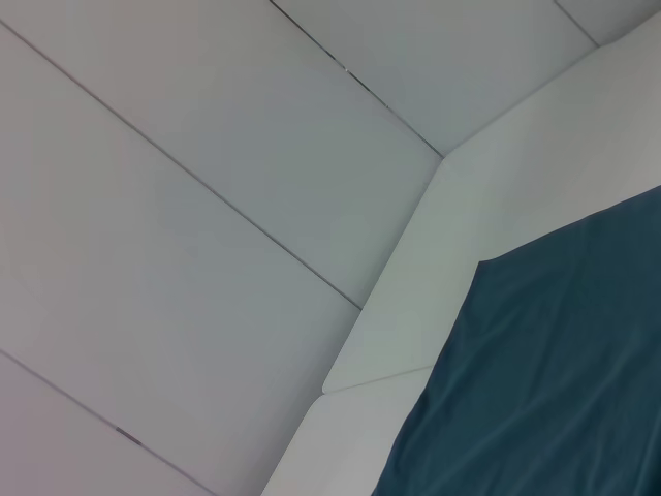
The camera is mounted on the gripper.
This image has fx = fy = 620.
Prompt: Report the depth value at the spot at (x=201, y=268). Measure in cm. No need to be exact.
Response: 103 centimetres.

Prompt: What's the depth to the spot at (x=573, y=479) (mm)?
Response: 443 millimetres.

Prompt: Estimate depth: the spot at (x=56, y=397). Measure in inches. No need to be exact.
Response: 35 inches.

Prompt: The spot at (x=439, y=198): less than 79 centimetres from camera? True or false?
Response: False.

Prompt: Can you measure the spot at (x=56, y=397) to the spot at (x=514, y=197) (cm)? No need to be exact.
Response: 71 centimetres.

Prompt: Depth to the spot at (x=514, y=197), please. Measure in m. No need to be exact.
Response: 0.89 metres.

